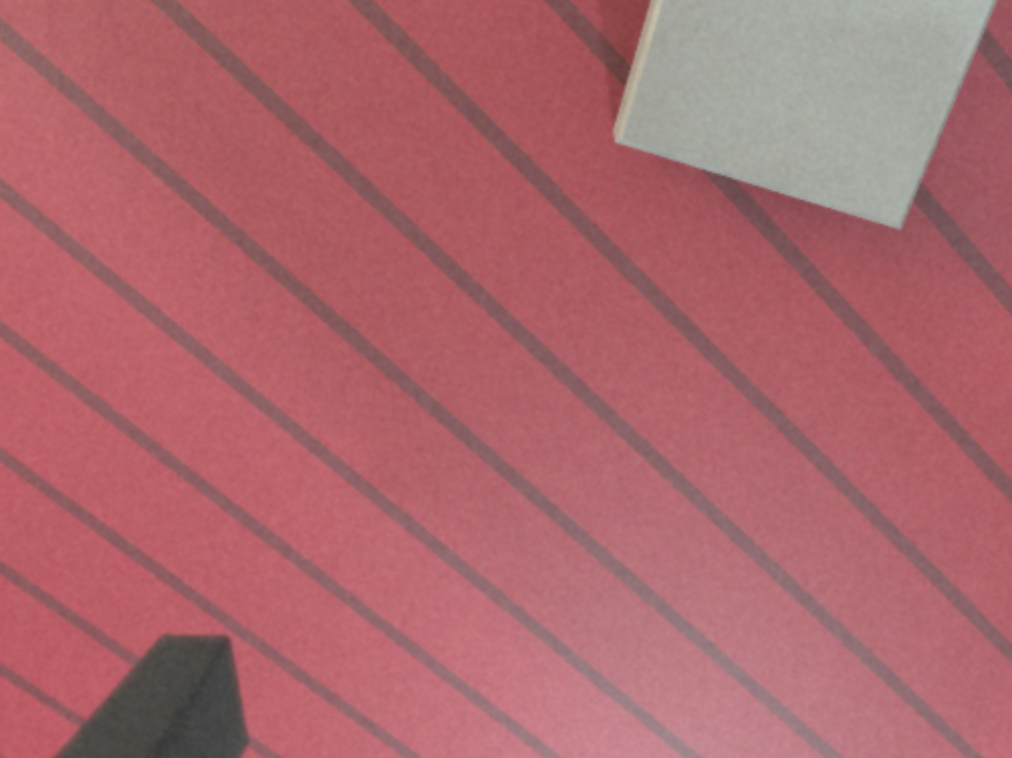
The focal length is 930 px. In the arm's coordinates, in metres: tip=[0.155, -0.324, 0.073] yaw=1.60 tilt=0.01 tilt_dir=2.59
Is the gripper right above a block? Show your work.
Block: at (809, 67)
Going straight down, the gripper lands at: (641, 306)
Gap right in the image ≈ 0.025 m
Gap up in the image ≈ 0.047 m
Image right, in the arm's axes = (cos(yaw), sin(yaw)) = (cos(1.60), sin(1.60)) = (-0.029, 1.000)
Image up, in the arm's axes = (-sin(yaw), cos(yaw)) = (-1.000, -0.029)
Move = gap right × image right + gap up × image up = 0.025 × (-0.029, 1.000) + 0.047 × (-1.000, -0.029) = (-0.048, 0.024) m
Target = tip + move = (0.155, -0.324) + (-0.048, 0.024) = (0.107, -0.300) m
Length of the move = √((-0.048)² + 0.024²) = 0.054 m
Lined up (within 0.02 m)? 0.054 ≥ 0.02, so no
